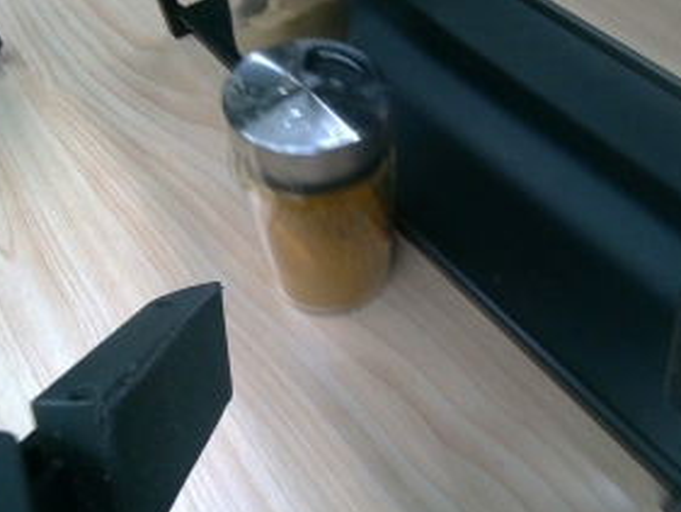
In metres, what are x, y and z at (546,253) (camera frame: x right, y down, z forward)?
(0.101, -0.001, 0.250)

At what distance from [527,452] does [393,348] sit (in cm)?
7.2

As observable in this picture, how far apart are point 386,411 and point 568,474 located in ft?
0.258

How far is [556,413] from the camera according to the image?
0.711 ft

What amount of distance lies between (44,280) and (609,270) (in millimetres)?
276

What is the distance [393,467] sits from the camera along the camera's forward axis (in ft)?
0.692

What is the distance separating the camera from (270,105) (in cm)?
17.5

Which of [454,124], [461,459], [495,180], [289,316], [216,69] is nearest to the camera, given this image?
[461,459]

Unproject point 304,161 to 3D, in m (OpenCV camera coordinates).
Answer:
(-0.011, -0.030, 0.168)

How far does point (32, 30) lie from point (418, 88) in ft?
0.882

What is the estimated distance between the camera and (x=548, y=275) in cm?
24.2

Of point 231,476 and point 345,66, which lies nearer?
point 345,66

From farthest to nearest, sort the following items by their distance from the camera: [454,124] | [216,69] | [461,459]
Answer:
[216,69], [454,124], [461,459]

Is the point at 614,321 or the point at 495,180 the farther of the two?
the point at 495,180

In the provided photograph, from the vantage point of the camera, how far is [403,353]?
0.238 meters

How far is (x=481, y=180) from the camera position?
0.278 meters

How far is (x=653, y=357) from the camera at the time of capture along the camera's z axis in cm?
21.6

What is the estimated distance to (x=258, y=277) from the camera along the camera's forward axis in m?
0.266

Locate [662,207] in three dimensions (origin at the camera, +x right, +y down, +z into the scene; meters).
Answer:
(0.169, -0.026, 0.261)

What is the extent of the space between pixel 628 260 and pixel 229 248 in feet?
0.657

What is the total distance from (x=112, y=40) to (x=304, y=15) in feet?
0.534

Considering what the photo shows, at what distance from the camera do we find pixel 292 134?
16.9cm

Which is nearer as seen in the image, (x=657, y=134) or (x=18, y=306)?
(x=18, y=306)
